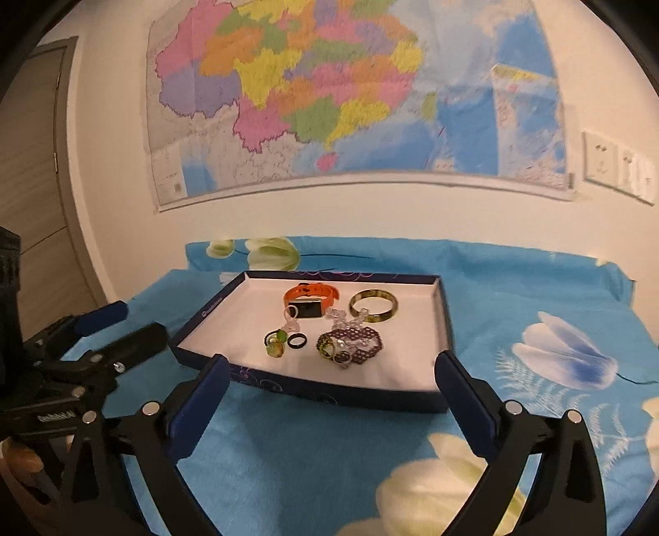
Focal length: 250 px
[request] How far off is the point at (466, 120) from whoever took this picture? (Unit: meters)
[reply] approximately 0.276 meters
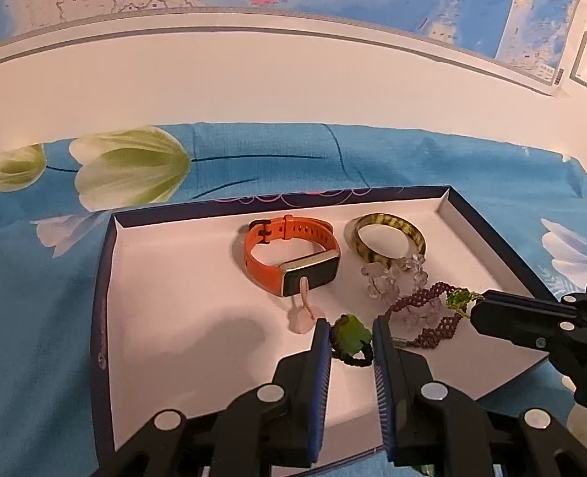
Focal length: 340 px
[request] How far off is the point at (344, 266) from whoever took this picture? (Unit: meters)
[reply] approximately 0.245 meters
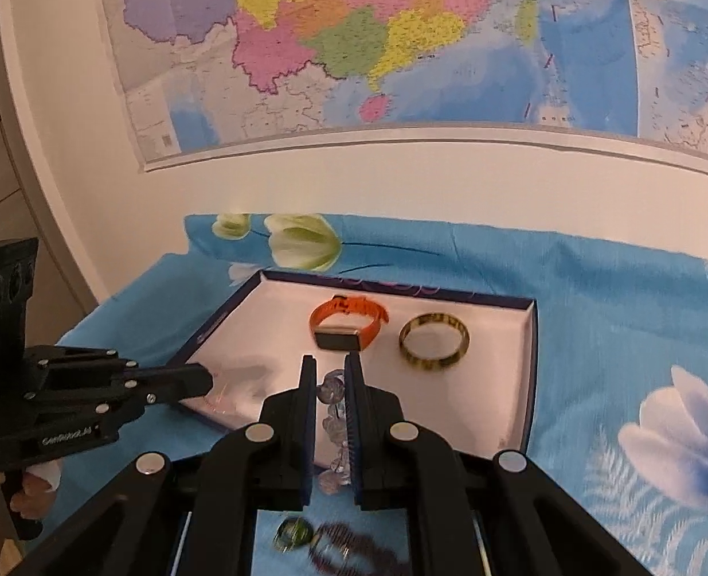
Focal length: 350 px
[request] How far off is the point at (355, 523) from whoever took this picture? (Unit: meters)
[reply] approximately 0.187 meters
